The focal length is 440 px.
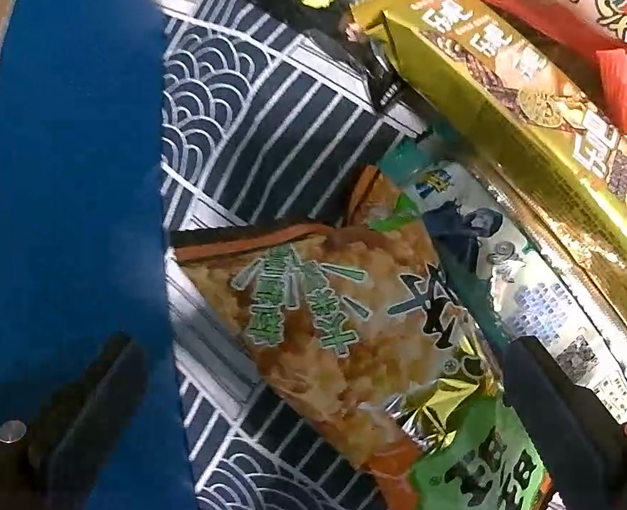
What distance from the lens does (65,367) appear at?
0.387 ft

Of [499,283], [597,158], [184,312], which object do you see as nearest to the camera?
[597,158]

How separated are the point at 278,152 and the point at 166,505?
159 mm

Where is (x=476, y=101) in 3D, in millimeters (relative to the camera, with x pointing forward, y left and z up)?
(121, -50, 46)

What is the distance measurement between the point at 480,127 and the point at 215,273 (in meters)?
0.092

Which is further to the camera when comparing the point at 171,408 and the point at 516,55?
the point at 171,408

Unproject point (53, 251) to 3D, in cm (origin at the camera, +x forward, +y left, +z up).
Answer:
(12.0, 8.1, -0.1)

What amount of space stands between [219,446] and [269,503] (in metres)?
0.034

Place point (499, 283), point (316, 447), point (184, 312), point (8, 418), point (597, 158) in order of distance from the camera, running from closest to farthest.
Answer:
point (8, 418)
point (597, 158)
point (499, 283)
point (316, 447)
point (184, 312)

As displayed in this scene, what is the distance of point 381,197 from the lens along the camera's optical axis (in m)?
0.147

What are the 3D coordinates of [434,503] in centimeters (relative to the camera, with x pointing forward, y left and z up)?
(10.6, -3.3, -7.1)

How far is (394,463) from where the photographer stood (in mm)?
110

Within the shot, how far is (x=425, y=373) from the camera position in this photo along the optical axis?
11.0 cm

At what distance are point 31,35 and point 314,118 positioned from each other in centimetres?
11.8

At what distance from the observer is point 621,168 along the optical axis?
111mm

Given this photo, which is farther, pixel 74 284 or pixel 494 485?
pixel 74 284

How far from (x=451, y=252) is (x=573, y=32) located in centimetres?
8.8

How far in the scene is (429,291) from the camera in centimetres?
11.3

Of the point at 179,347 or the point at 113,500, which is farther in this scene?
the point at 179,347

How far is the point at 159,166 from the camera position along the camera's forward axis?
20.0 cm

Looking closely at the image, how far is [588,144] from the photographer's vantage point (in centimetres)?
11.2

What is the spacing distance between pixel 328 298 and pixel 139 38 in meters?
0.162

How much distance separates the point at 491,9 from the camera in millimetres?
130
